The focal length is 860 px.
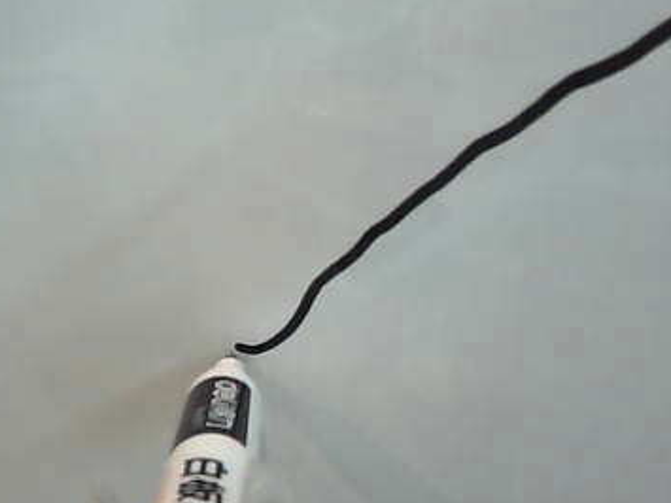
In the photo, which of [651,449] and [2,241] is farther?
[2,241]

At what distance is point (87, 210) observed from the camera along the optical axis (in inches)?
8.14

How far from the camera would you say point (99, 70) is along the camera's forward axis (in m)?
0.183

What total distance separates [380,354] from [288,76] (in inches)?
2.36

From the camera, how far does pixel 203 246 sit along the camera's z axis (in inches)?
7.53

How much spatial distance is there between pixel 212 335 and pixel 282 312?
2.4 centimetres

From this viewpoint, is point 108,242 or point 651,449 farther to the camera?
point 108,242

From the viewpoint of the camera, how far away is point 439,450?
183 millimetres

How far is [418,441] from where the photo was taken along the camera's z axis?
0.606ft

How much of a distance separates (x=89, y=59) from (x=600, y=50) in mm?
108

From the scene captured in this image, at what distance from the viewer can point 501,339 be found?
0.162 m

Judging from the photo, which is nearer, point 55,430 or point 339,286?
point 339,286

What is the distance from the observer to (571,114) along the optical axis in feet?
0.442

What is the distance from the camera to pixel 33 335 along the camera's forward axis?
24.7 centimetres

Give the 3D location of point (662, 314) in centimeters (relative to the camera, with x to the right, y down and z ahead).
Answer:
(5.2, 1.0, 14.4)

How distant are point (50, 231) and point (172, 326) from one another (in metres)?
0.042

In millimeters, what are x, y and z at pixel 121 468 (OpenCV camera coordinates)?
(-63, 63, 253)

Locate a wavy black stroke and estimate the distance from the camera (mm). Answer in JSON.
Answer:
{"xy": [535, 106], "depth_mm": 137}
